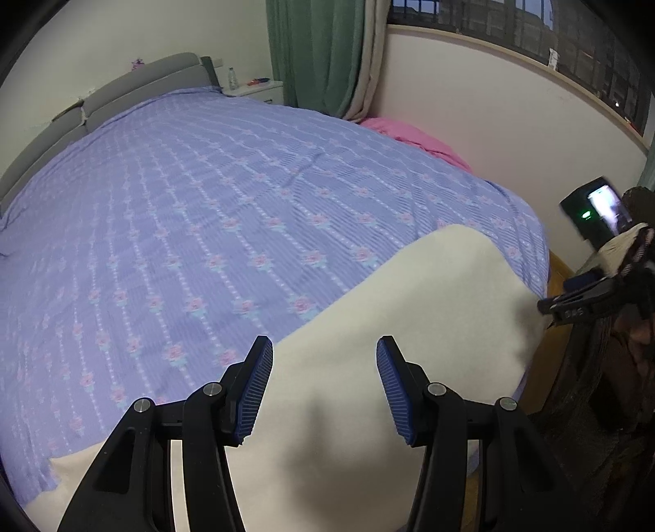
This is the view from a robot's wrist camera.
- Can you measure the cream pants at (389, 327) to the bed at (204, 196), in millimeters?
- 386 mm
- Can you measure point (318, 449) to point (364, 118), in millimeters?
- 1647 mm
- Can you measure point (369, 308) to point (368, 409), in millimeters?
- 109 mm
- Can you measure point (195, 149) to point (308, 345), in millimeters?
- 613 mm
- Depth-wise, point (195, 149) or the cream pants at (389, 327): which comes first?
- the cream pants at (389, 327)
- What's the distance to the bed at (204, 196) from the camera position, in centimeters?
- 40.8 cm
